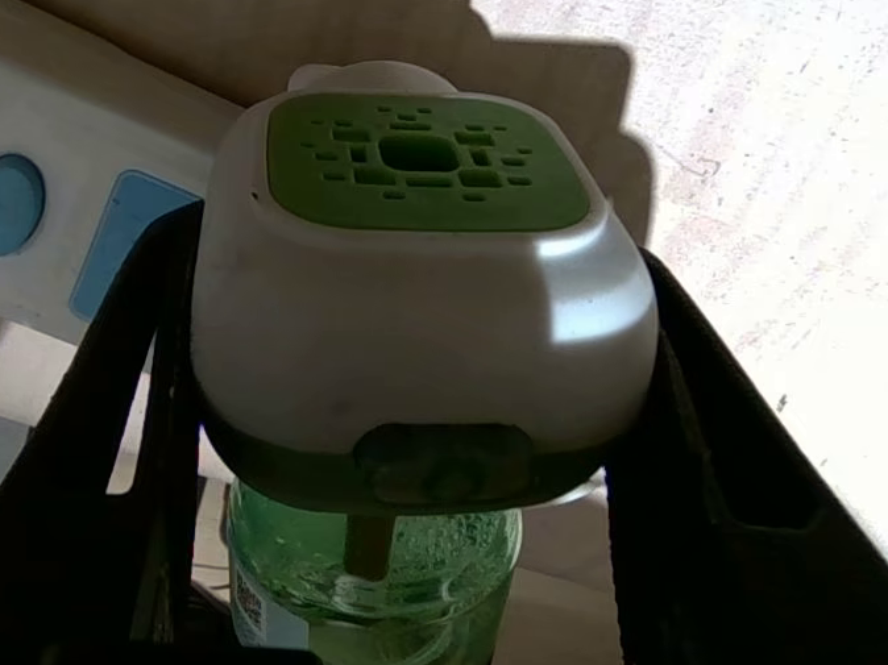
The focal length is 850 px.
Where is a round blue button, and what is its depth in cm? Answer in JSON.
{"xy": [8, 192], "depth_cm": 16.2}
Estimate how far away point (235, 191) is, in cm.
9.8
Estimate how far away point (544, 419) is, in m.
0.092
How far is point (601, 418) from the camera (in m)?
0.094
